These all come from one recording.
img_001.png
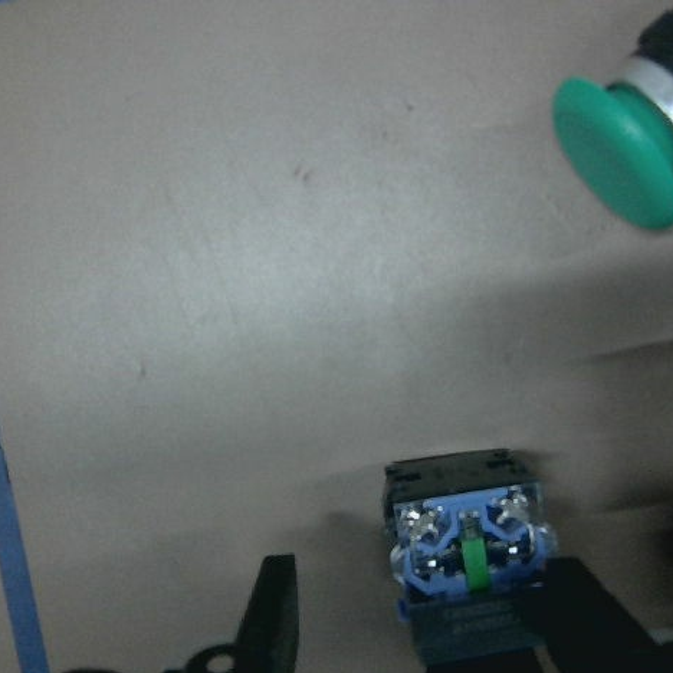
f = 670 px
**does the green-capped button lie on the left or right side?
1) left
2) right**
2) right

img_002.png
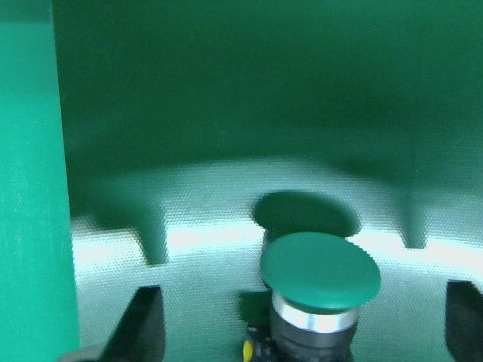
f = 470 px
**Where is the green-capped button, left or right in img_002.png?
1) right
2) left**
1) right

